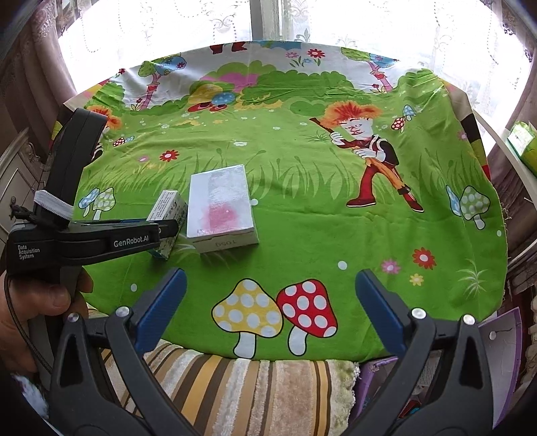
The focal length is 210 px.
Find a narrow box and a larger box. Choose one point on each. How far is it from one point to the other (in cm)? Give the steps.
Narrow box: at (169, 206), depth ≈ 20.6 cm
Larger box: at (220, 205), depth ≈ 20.2 cm
Difference across the image ≈ 6.0 cm
Depth difference = 20.6 − 20.2 = 0.4 cm
Straight-line distance = √(difference across the image² + depth difference²) = √(6.0² + 0.4²) = 6.0 cm
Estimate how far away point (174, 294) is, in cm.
9.1
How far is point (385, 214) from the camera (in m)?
0.229
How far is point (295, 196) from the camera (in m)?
0.250
